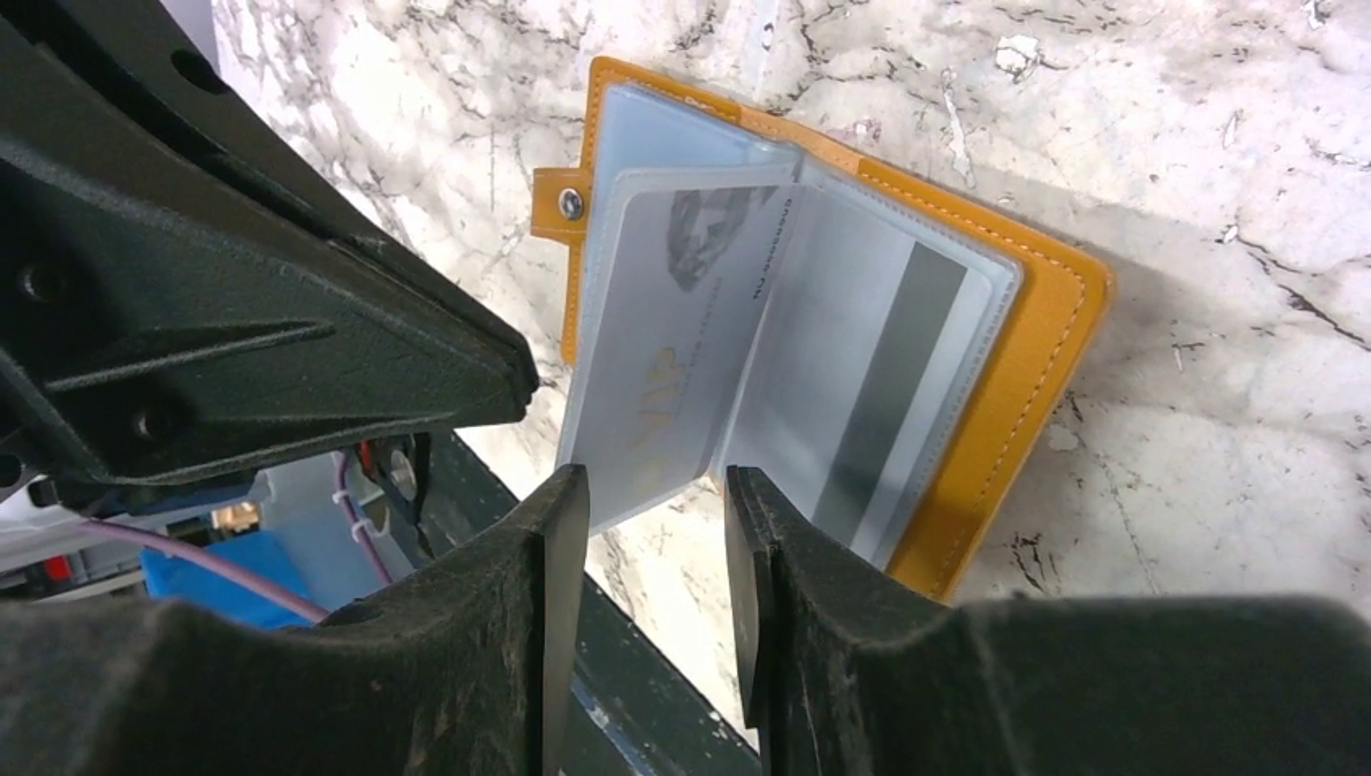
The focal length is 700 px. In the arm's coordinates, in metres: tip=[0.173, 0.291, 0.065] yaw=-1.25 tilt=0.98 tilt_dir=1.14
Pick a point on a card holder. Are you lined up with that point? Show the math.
Card holder: at (839, 348)
Where the gripper would land if lowered straight down: (784, 434)
Offset right in the image ≈ 0.015 m
Offset up in the image ≈ 0.024 m
Image right, in the arm's axes = (cos(yaw), sin(yaw)) = (cos(-1.25), sin(-1.25)) = (0.315, -0.949)
Image up, in the arm's axes = (-sin(yaw), cos(yaw)) = (0.949, 0.315)
Move = offset right * image right + offset up * image up = 0.015 * (0.315, -0.949) + 0.024 * (0.949, 0.315) = (0.028, -0.007) m
Target = tip + move = (0.173, 0.291) + (0.028, -0.007) = (0.201, 0.284) m
Length of the move = sqrt(0.028^2 + (-0.007)^2) = 0.029 m
Lined up (within 0.02 m)? 0.029 >= 0.02, so no
